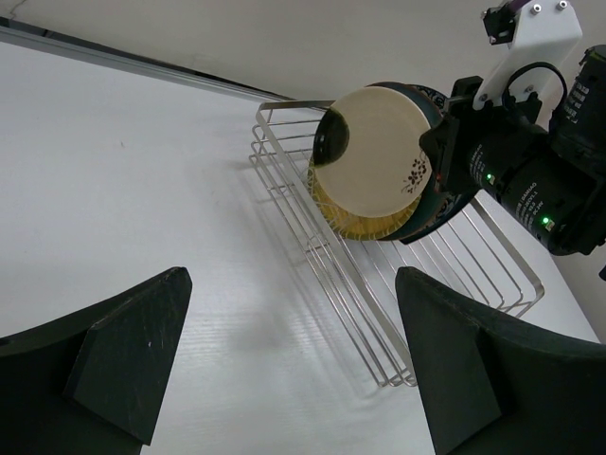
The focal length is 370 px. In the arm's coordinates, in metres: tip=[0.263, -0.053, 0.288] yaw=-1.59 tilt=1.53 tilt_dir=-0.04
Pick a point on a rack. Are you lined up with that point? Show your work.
Rack: pixel (379, 284)
Going straight down, the gripper lands at: (179, 407)
Error right in the picture ≈ 0.253 m
Error up in the picture ≈ 0.188 m
Picture right, in the arm's axes = (cos(yaw), sin(yaw)) = (cos(-1.59), sin(-1.59)) = (-0.019, -1.000)
Picture up, in the arm's axes = (-sin(yaw), cos(yaw)) = (1.000, -0.019)
Move = error right * picture right + error up * picture up = 0.253 * (-0.019, -1.000) + 0.188 * (1.000, -0.019) = (0.183, -0.257) m
New position = tip + move = (0.263, -0.053) + (0.183, -0.257) = (0.446, -0.310) m
Length of the move = sqrt(0.183^2 + (-0.257)^2) = 0.315 m
Lined up (within 0.02 m)? 0.315 >= 0.02, so no
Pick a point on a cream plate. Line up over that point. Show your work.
Cream plate: pixel (374, 156)
Going straight down, the gripper lands at: (179, 407)
Error right in the picture ≈ 0.161 m
Error up in the picture ≈ 0.273 m
Picture right, in the arm's axes = (cos(yaw), sin(yaw)) = (cos(-1.59), sin(-1.59)) = (-0.019, -1.000)
Picture up, in the arm's axes = (-sin(yaw), cos(yaw)) = (1.000, -0.019)
Move = error right * picture right + error up * picture up = 0.161 * (-0.019, -1.000) + 0.273 * (1.000, -0.019) = (0.270, -0.166) m
New position = tip + move = (0.263, -0.053) + (0.270, -0.166) = (0.533, -0.219) m
Length of the move = sqrt(0.270^2 + (-0.166)^2) = 0.317 m
Lined up already (within 0.02 m)? 0.317 >= 0.02, so no
